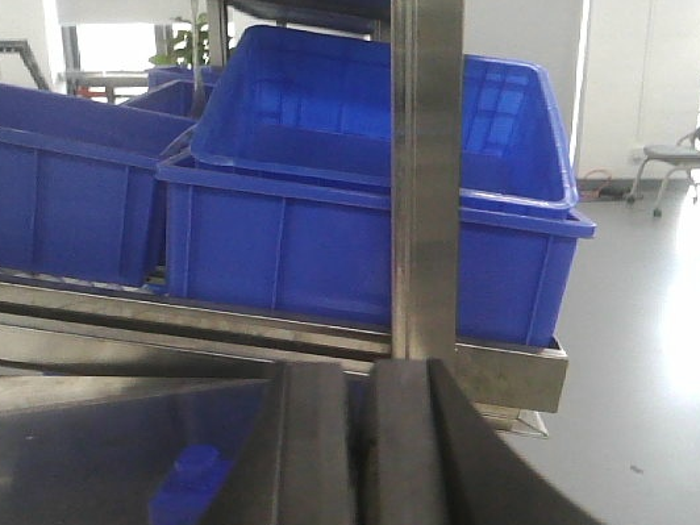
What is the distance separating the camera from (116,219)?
757 mm

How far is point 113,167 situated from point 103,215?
5.8 cm

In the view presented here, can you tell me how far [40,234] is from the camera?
0.754 metres

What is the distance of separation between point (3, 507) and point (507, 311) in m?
0.504

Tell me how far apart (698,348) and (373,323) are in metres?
2.169

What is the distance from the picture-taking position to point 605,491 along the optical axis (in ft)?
5.505

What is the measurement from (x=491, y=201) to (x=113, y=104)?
593 mm

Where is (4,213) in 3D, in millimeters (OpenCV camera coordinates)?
(-390, -56, 742)

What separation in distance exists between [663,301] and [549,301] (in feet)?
8.048

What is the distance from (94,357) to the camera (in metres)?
0.665

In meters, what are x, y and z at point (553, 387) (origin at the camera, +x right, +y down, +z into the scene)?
(0.226, 0.139, 0.732)

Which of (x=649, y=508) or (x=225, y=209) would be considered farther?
(x=649, y=508)

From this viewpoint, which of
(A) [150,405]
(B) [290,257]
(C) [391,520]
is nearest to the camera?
(C) [391,520]

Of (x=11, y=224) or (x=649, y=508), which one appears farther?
(x=649, y=508)

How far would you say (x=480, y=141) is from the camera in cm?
97.6

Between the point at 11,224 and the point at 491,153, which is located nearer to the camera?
the point at 11,224

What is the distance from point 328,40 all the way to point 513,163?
318mm

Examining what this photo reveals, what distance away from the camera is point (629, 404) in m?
2.078

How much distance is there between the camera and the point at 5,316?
0.667 metres

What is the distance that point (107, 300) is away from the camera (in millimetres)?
690

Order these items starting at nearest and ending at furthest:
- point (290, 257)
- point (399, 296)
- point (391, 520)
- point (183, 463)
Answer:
point (391, 520), point (183, 463), point (399, 296), point (290, 257)

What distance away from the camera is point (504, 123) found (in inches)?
37.52

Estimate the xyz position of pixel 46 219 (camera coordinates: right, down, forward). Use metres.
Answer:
(-0.346, -0.050, 0.749)
